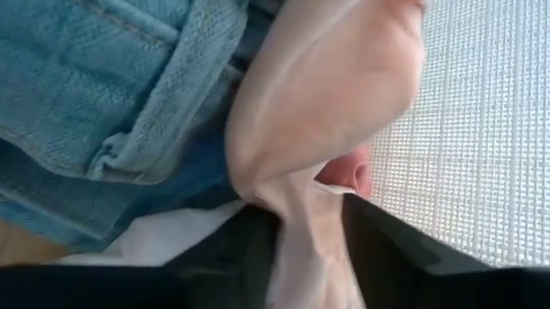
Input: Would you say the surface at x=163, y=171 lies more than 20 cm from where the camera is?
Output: no
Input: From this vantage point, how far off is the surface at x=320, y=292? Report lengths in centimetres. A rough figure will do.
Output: 10 cm
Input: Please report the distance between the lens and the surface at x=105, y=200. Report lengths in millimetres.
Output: 96 mm
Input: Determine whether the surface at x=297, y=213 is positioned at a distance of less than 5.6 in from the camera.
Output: yes
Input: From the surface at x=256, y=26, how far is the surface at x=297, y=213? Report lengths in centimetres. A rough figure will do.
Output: 5 cm
